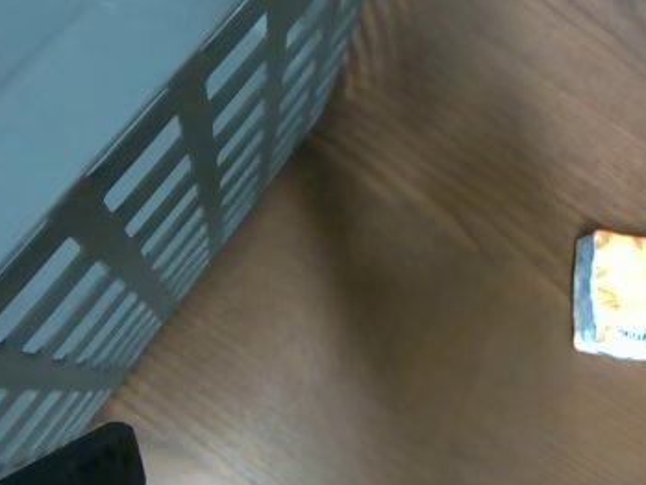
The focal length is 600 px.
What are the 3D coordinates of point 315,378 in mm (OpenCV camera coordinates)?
(-3, 76, 341)

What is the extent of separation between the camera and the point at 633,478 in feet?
1.089

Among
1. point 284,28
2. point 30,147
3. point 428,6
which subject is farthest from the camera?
point 428,6

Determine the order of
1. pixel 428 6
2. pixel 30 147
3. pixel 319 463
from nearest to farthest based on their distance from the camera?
pixel 30 147, pixel 319 463, pixel 428 6

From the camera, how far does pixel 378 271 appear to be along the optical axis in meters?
0.360

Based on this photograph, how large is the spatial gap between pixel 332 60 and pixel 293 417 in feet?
0.618

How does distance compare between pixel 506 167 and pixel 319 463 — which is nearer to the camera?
pixel 319 463

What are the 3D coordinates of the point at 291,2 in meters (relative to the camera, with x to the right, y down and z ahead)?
(-0.008, -0.063, 0.162)

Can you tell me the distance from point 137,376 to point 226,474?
0.070 metres

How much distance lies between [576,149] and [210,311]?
26.1 centimetres

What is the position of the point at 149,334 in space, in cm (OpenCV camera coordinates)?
(-7.9, 4.3, 29.9)

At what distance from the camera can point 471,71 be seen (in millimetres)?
405

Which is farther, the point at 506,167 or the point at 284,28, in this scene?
the point at 506,167

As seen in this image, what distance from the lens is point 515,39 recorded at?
415 mm

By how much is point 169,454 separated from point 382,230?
0.169 m

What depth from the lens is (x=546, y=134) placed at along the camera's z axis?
1.294ft

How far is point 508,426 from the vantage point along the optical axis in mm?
338

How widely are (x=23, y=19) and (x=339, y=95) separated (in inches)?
7.01

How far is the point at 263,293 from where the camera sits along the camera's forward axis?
353 mm

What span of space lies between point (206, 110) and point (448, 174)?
0.251 m

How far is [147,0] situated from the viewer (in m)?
0.093

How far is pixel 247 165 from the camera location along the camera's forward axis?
249mm
